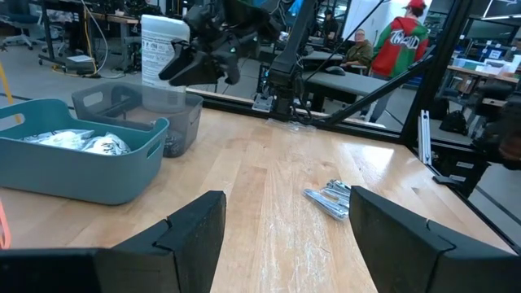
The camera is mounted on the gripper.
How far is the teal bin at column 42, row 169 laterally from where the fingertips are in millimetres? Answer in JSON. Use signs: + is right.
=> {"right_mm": -259}
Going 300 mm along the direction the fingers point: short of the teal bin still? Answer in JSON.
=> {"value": false}
